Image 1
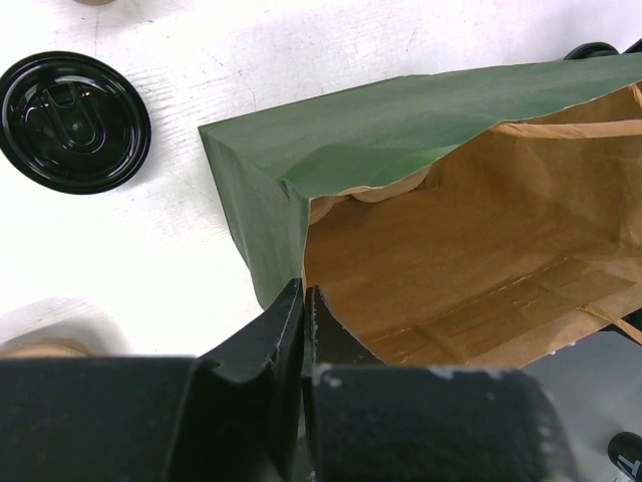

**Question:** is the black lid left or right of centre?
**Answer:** left

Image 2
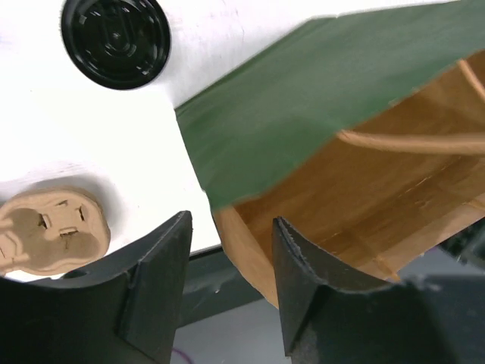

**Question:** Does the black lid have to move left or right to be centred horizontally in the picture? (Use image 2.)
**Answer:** right

